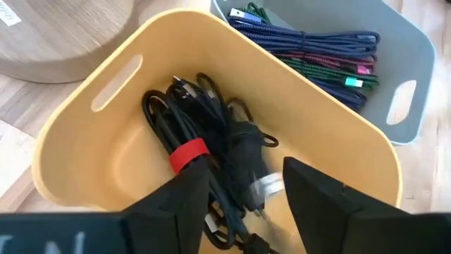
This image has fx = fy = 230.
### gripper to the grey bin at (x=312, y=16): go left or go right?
Right

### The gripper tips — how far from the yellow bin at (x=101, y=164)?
Approximately 11.2 cm

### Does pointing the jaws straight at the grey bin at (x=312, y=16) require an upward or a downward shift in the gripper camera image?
Up

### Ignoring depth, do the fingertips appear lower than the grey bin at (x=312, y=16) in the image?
Yes

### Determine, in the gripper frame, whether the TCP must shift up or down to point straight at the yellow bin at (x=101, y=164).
Down

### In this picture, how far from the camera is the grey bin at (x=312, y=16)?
Approximately 26.0 cm

